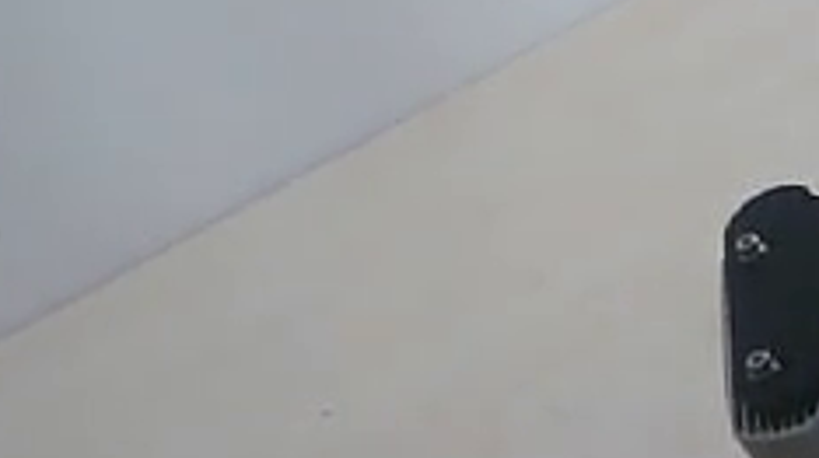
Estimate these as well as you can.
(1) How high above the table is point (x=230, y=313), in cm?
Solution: 0.0
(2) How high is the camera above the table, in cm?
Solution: 36.5
